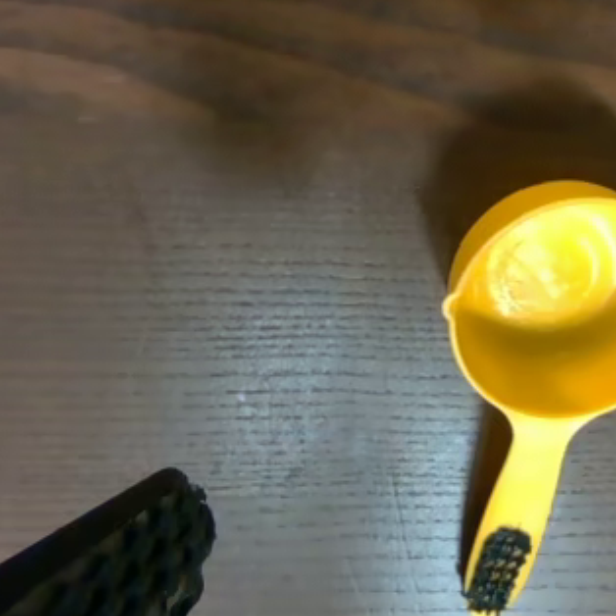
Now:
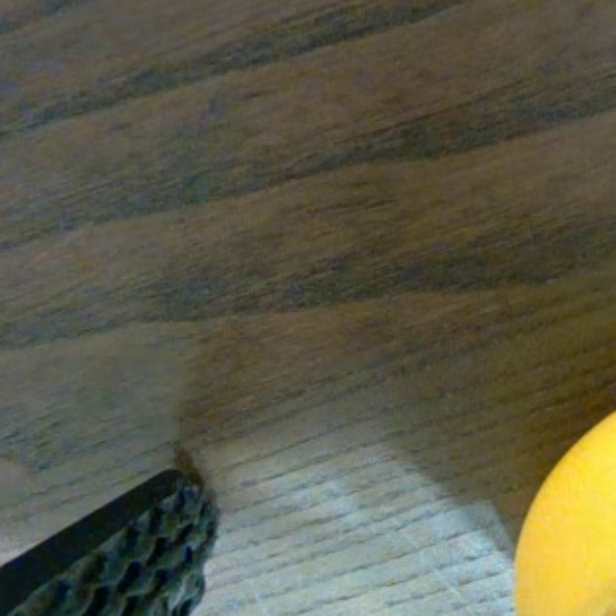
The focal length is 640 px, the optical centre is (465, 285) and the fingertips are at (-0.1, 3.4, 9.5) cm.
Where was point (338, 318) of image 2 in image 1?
[416, 104]
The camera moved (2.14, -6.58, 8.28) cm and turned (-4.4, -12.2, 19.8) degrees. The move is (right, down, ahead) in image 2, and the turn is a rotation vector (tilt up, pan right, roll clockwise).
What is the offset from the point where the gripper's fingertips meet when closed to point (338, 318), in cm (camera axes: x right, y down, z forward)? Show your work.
Same point in image 1: (416, 104)
Lens distortion: small
Without the rotation = (416, 104) rotated by (4.4, 12.2, -19.8) degrees = (482, 56)
Parallax in y = 56 - 318 = -262 px
Pixels from centre = 56 - 285 = -229 px
Depth = (focal length · move down - pixels from centre · move ahead) / parallax = (640 · (-6.58) - (-229) · 8.28) / (-262) = (-4211.2 - (-1896.12)) / (-262) = -2315.08 / (-262) = 8.8 cm
Right of the camera = (x - centre x) · depth / focal length = (338 - 465) · 8.8 / 640 = -1.7 cm
Down from the camera = (y - centre y) · depth / focal length = (318 - 285) · 8.8 / 640 = 0.5 cm
Offset = (right, down, depth) - fingertips = (-1.7, 0.5, 8.8) - (-0.1, 3.4, 9.5) = (-1.6, -2.9, -0.7) cm
Between the fingers? no
